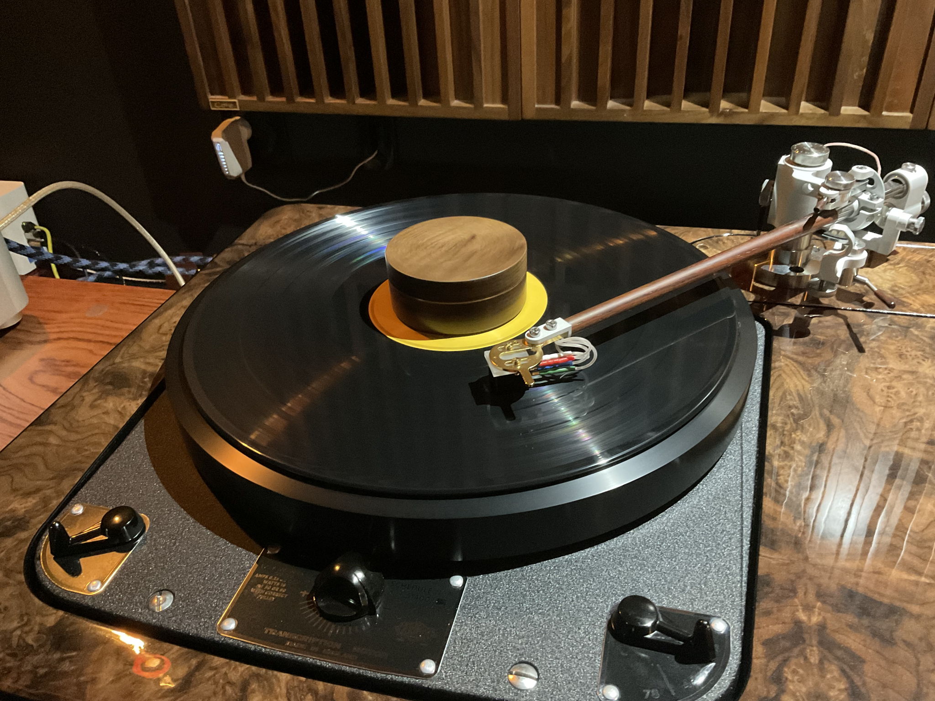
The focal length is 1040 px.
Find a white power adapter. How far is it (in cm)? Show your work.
Location: (233, 146)
Opposite edges: (231, 117), (234, 178)
Size in pixels = sqrt((234 - 231)^2 + (178 - 117)^2) = 61 px
True size: about 5.1 cm
Depth = focal length * true size / size in pixels = 1040 * 5.1 / 61 = 87.0 cm
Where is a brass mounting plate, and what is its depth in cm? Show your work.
Location: (88, 562)
Opposite edges: (65, 589), (109, 507)
Size in pixels = sqrt((109 - 65)^2 + (589 - 507)^2) = 93 px
True size: about 4.7 cm
Depth = focal length * true size / size in pixels = 1040 * 4.7 / 93 = 52.6 cm
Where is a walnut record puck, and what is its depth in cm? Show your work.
Location: (457, 275)
Opposite edges: (390, 280), (524, 269)
Size in pixels = sqrt((524 - 390)^2 + (280 - 269)^2) = 134 px
True size: about 7.7 cm
Depth = focal length * true size / size in pixels = 1040 * 7.7 / 134 = 59.8 cm
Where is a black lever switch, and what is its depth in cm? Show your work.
Location: (653, 622)
Opposite edges: (613, 614), (716, 652)
Size in pixels = sqrt((716 - 613)^2 + (652 - 614)^2) = 110 px
True size: about 4.9 cm
Depth = focal length * true size / size in pixels = 1040 * 4.9 / 110 = 46.3 cm
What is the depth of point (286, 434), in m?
0.52
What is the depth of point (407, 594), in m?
0.50
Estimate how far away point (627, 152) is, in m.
0.84
